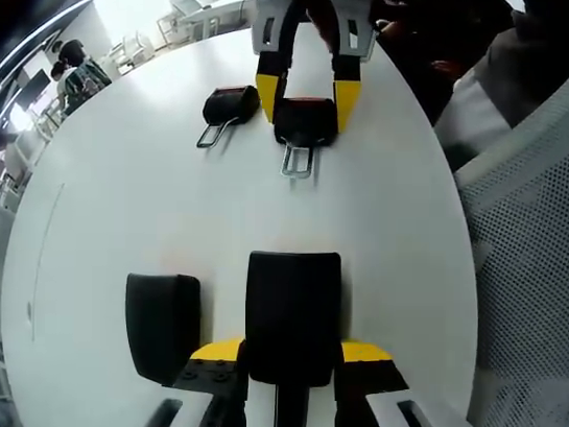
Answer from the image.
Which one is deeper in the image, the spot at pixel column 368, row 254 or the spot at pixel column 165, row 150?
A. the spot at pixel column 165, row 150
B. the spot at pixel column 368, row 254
A
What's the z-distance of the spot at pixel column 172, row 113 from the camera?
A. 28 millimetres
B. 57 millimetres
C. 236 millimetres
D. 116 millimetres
C
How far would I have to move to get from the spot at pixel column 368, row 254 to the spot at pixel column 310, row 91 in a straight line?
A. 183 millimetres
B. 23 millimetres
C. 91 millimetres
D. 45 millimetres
A
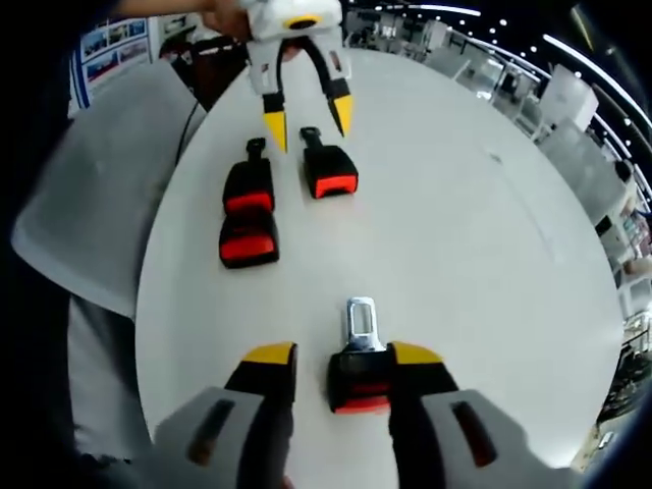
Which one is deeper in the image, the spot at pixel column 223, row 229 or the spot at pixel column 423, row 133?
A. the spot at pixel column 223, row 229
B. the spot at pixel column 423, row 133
B
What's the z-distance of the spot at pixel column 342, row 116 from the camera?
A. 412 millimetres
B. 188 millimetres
B
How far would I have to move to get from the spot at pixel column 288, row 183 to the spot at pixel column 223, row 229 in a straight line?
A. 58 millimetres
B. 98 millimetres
B
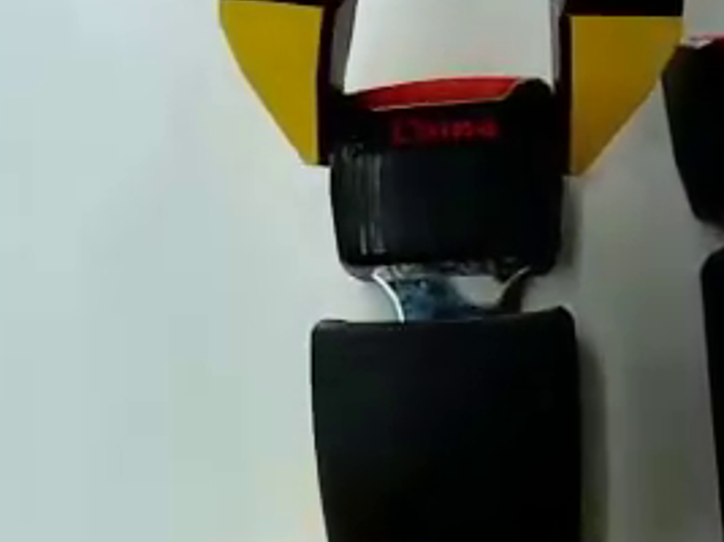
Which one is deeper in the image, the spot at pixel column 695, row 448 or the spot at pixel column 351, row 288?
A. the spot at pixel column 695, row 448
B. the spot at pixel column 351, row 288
B
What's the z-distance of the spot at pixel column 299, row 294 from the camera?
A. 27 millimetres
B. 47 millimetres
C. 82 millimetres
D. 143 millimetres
D
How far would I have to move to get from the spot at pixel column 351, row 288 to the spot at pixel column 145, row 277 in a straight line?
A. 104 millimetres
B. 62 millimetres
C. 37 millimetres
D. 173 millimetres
B
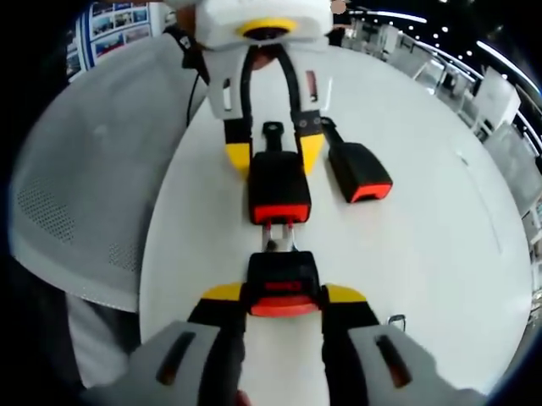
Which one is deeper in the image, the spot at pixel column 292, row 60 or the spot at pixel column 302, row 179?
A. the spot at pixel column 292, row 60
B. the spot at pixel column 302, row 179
B
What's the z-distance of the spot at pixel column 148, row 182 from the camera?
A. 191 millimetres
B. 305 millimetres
A
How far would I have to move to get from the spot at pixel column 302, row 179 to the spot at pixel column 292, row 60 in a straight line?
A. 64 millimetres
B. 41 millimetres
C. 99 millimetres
C
